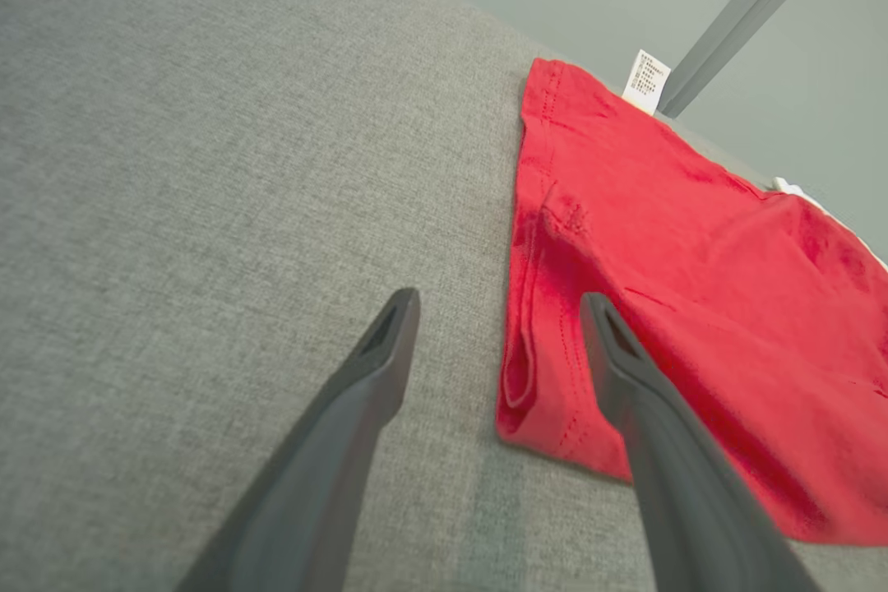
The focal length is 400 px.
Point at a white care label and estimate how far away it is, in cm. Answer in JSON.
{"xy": [642, 91], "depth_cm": 23.8}
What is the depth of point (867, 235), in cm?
76.5
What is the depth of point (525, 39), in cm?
27.8
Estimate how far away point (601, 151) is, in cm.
20.9
